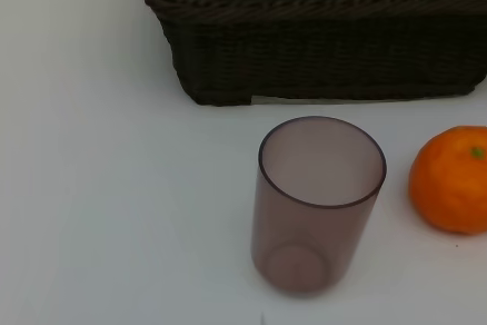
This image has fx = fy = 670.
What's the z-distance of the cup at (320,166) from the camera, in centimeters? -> 39 centimeters.
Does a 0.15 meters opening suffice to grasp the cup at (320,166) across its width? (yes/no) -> Yes.
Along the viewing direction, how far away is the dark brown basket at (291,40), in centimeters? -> 47 centimeters.
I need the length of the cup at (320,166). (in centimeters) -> 11 centimeters.
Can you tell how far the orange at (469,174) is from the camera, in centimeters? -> 43 centimeters.
